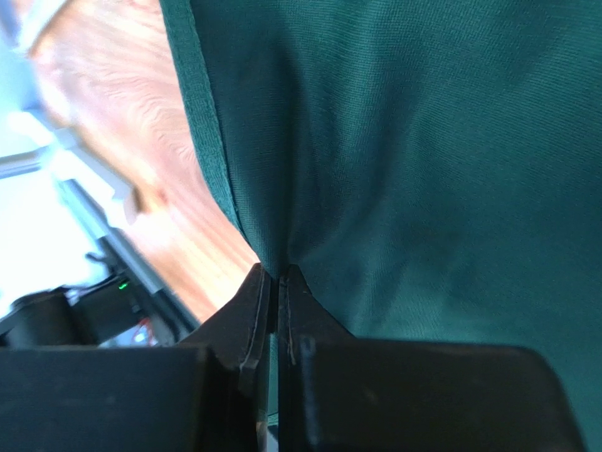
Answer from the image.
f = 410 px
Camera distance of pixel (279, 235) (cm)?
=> 13.5
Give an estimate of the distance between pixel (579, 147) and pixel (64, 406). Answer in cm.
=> 11.4
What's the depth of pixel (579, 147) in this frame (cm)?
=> 9.9
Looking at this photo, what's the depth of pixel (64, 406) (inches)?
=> 1.2
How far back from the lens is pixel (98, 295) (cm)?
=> 44.7
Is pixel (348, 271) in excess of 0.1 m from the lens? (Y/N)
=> Y
